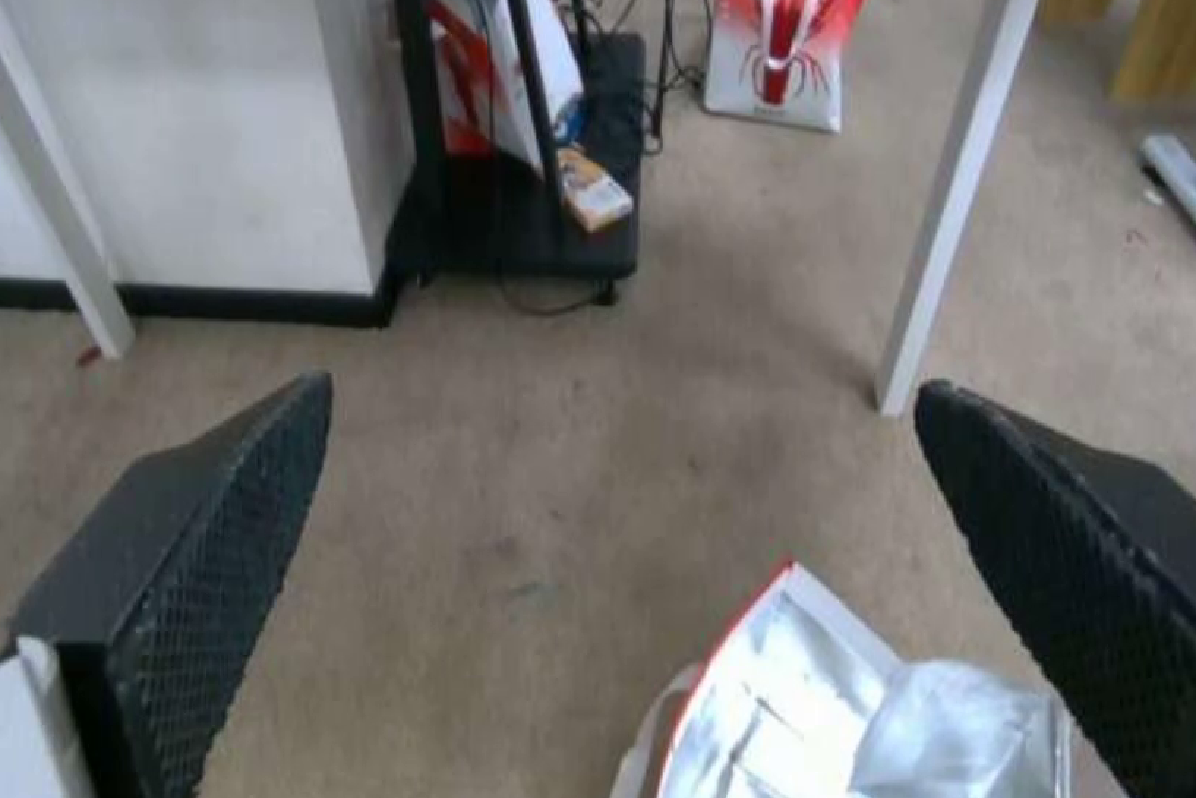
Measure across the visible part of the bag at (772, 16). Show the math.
Actual span ≈ 26.4 cm
Edges: (717, 7), (850, 29)
Span in the image = √((850 − 717)² + (29 − 7)²) = 135 px
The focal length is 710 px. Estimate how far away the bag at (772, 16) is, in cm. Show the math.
Distance from the camera = focal length × actual span / span in the image = 710 × 26.4 / 135 = 138.8 cm
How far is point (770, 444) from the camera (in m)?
1.020
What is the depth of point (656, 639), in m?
0.848
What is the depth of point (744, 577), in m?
0.891
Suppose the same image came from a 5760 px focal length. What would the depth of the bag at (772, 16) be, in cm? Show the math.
Distance from the camera = focal length × actual span / span in the image = 5760 × 26.4 / 135 = 1126.4 cm
